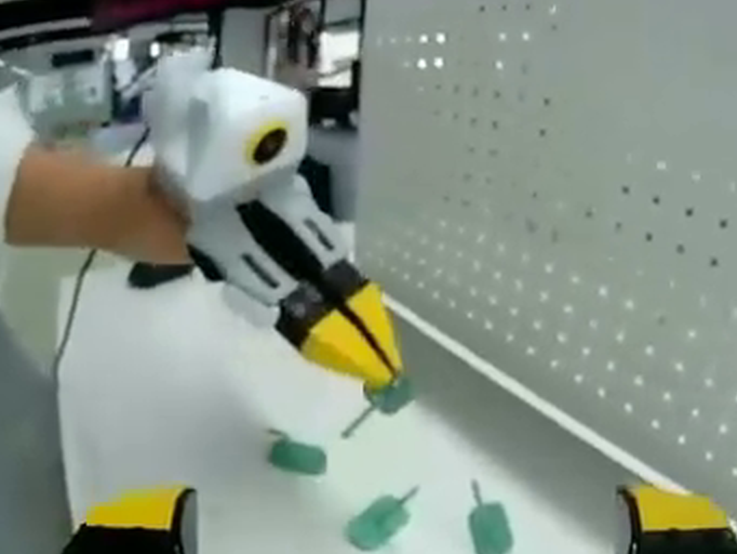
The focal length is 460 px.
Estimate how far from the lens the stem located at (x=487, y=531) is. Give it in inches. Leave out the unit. 9.9
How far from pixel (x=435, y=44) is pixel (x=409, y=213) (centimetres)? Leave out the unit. 18.1
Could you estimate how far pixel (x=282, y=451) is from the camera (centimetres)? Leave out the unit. 31.6
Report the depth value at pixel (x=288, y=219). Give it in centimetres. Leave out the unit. 25.7
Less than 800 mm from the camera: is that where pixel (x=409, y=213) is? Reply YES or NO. YES
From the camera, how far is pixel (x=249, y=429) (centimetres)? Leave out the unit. 34.8
